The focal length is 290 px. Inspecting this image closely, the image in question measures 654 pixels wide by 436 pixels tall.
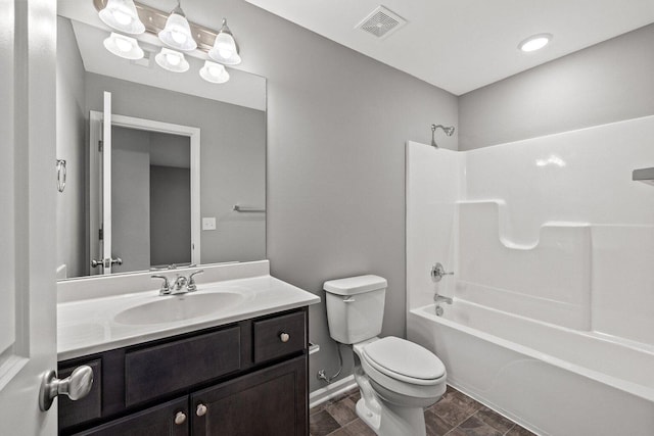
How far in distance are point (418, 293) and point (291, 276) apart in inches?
47.8

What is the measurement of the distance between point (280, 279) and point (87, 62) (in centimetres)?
140

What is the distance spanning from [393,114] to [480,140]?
0.98 m

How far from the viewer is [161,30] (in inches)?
56.1

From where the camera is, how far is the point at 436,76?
8.21 feet

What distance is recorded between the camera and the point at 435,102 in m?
2.69

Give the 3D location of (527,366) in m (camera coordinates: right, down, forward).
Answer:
(1.18, 0.87, 1.73)

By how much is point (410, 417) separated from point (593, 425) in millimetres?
934

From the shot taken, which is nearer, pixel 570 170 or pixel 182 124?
pixel 182 124

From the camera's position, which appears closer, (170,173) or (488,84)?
(170,173)

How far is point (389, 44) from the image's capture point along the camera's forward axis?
2.05 metres

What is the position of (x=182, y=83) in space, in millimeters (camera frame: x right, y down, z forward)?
(-740, -691, 1499)

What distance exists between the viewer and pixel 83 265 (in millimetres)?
1269

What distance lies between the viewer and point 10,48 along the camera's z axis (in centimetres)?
41

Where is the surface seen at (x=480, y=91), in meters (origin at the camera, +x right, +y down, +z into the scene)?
(1.43, -1.18, 2.73)

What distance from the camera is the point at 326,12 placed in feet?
5.72

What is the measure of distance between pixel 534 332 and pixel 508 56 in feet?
6.81

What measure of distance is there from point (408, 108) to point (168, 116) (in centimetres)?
182

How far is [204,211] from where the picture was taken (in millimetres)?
1573

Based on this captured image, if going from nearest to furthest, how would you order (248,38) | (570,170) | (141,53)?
(141,53)
(248,38)
(570,170)

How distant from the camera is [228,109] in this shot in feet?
5.39

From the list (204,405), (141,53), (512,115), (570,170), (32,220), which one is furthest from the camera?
(512,115)

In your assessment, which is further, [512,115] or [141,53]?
[512,115]
